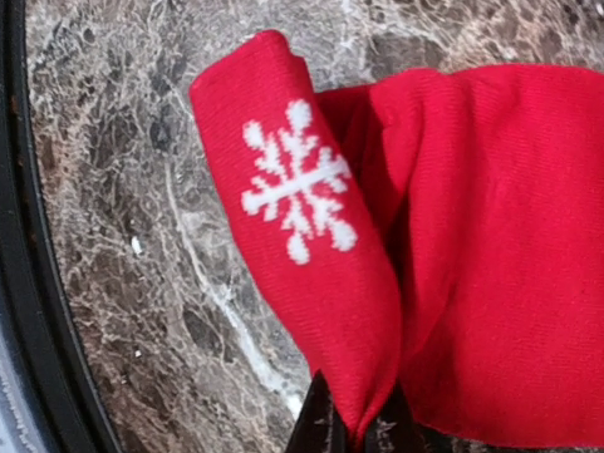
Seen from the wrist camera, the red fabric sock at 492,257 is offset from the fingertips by 26 mm right.
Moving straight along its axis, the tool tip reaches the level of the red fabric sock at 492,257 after 15 mm.
